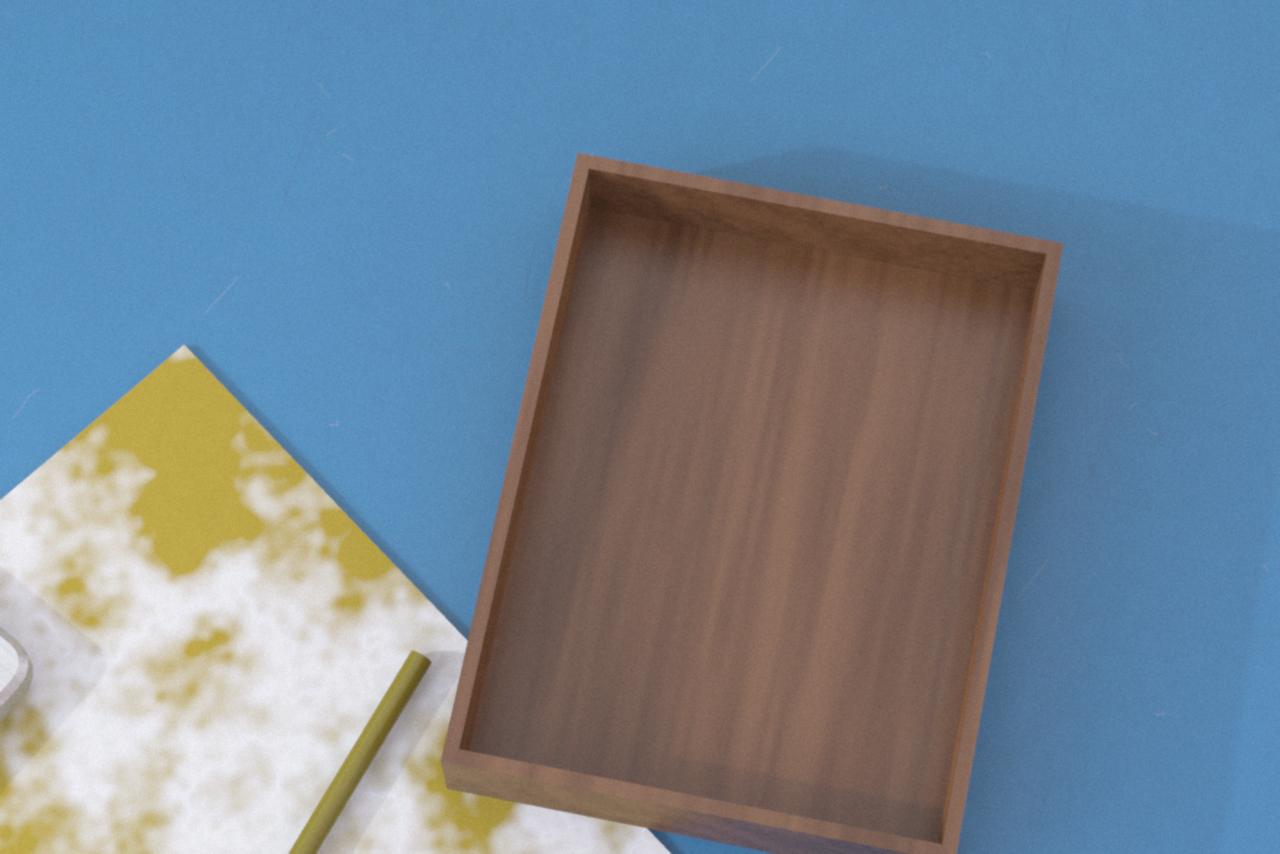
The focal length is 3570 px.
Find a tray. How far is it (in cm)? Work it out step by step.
Position in the image: (755, 517)
Edge pixels: (693, 837), (812, 196)
Size in the image = √((812 − 693)² + (837 − 196)²) = 652 px
Physical size ≈ 16.4 cm
Depth = focal length × physical size ÷ size in the image = 3570 × 16.4 ÷ 652 = 89.8 cm
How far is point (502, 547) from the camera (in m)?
0.871
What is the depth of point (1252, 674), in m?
0.892
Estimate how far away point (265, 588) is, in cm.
89.7
